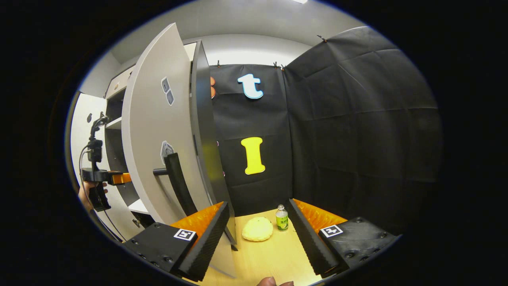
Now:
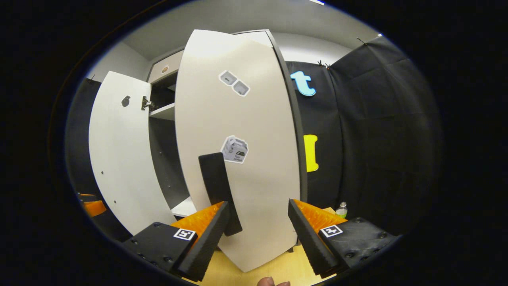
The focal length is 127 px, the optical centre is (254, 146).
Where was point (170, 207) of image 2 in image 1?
[127, 205]
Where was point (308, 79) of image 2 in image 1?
[257, 82]
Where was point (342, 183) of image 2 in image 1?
[295, 184]
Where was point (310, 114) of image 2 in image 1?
[257, 116]
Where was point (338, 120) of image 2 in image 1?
[287, 121]
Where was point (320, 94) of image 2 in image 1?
[268, 96]
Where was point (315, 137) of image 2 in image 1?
[259, 139]
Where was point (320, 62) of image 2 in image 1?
[275, 64]
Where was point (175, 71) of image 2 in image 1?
[123, 88]
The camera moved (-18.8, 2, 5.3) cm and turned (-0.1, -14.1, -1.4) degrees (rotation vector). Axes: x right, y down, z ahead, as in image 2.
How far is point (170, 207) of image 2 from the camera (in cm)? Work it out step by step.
Same point in image 1: (127, 205)
Lens distortion: too large to triangulate
Estimated depth ≈ 37.9 cm
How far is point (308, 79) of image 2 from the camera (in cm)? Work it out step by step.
Same point in image 1: (257, 82)
Lens distortion: too large to triangulate
Estimated depth ≈ 91.4 cm
